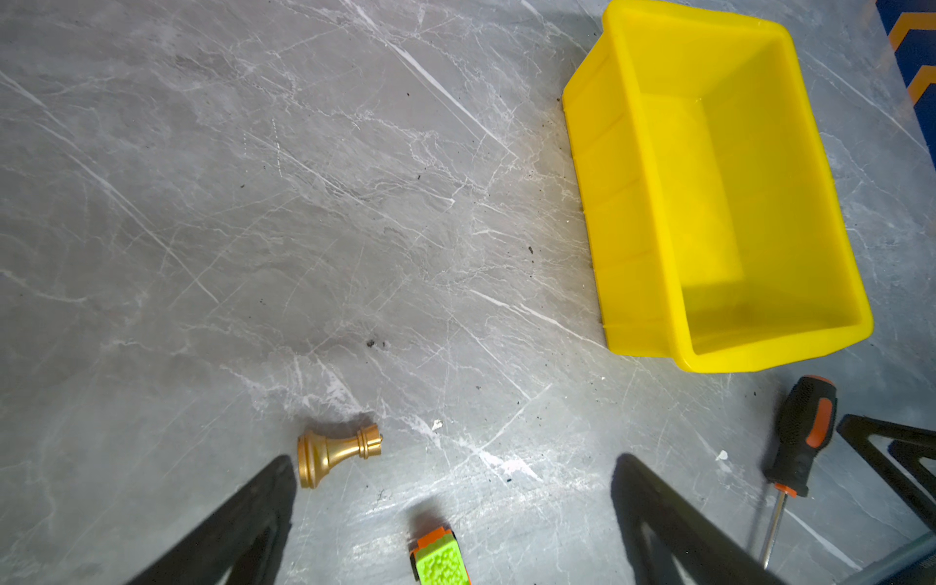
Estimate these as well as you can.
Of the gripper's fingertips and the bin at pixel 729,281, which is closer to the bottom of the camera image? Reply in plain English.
The gripper's fingertips are nearer the bottom of the camera image than the bin at pixel 729,281.
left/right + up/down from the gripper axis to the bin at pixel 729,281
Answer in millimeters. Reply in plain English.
The alignment correction needed for the bin at pixel 729,281 in the gripper frame is 255 millimeters right and 44 millimeters down.
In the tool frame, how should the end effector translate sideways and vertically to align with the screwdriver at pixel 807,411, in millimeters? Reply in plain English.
The alignment correction needed for the screwdriver at pixel 807,411 in gripper coordinates is 299 millimeters right and 125 millimeters down.
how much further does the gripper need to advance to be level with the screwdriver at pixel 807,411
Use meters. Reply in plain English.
Moving straight along its axis, the tool tip reaches the level of the screwdriver at pixel 807,411 after 0.140 meters.
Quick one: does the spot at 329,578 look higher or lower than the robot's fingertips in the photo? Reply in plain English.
In the photo, the spot at 329,578 appears lower than the robot's fingertips.
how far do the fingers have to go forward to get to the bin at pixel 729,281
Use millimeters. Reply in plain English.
Ignoring sideways offset, the bin at pixel 729,281 is ahead of the fingertips along the tool axis by 210 millimeters.
